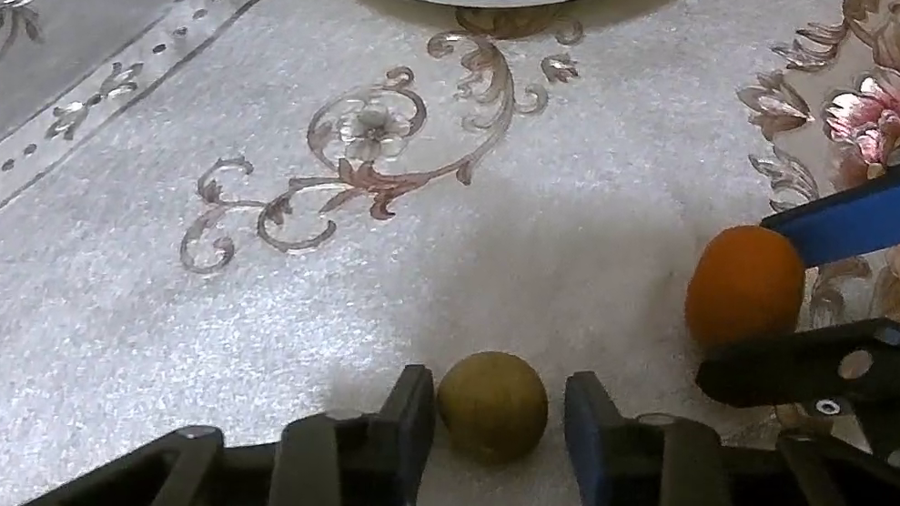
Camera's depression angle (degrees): 64 deg
